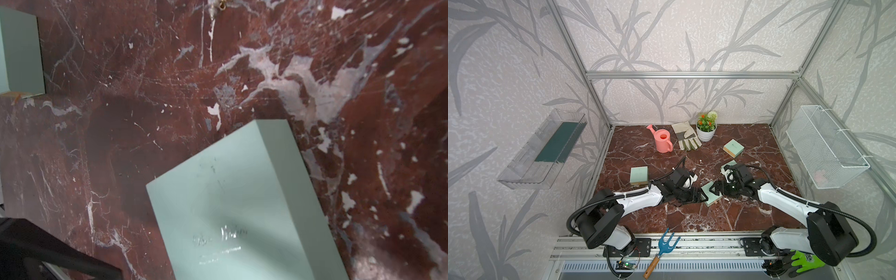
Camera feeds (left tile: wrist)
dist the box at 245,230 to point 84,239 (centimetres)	28.8
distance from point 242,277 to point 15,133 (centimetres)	49.9
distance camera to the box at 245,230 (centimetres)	11.1
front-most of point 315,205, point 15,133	point 315,205
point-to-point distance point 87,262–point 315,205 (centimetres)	15.3
